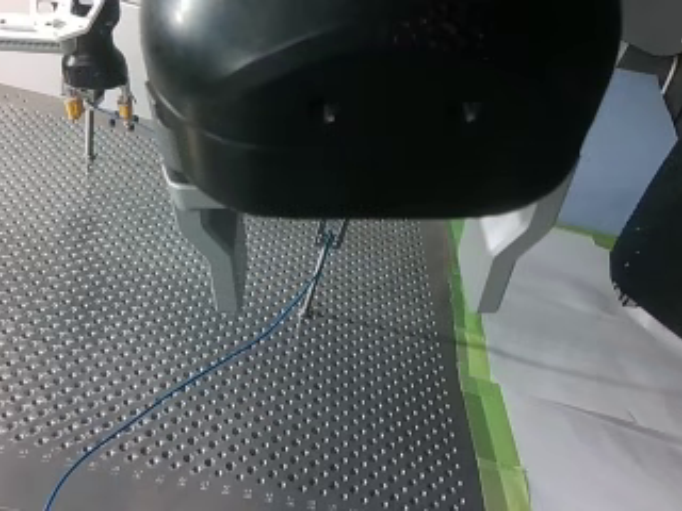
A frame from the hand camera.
Between point column 192, row 439 and point column 280, row 284, what's closest to the camera?
The nearer one is point column 192, row 439.
Is point column 203, row 305 further back in the scene than point column 631, row 158? Yes or no?
No.
Does point column 538, row 382 sit beyond the 80 in mark from the camera? Yes or no?
No.
How far is point column 137, row 248 from me, looking through this camera? Give it in inches.
Approximately 31.8 in.
I'm checking: point column 540, row 424 further than 48 in from the camera? Yes or no?
No.
